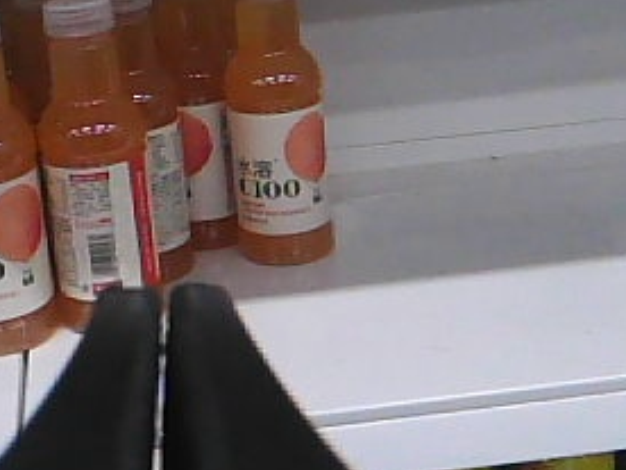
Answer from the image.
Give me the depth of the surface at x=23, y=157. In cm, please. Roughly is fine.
62 cm
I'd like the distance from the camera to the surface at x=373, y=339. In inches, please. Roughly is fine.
26 in
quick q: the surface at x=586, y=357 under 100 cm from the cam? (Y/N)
Y
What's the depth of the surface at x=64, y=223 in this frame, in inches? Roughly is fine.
25 in
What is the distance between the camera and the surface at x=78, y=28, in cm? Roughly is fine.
61 cm
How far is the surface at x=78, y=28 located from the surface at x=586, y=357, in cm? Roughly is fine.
32 cm
